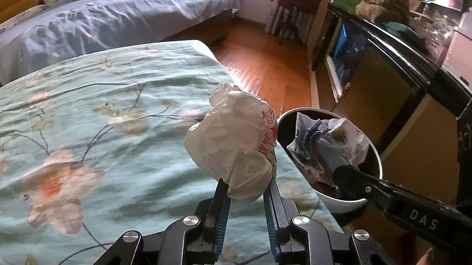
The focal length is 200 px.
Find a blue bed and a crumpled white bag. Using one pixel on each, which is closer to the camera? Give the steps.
Blue bed: pixel (118, 13), depth ≈ 50.0 cm
Crumpled white bag: pixel (233, 143), depth ≈ 9.8 cm
Compare the depths: 9.8 < 50.0
Closer: crumpled white bag
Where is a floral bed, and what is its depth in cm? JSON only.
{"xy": [91, 120], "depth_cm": 19.5}
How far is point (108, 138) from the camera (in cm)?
18.4
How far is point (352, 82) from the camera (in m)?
0.616
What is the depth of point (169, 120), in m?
0.218
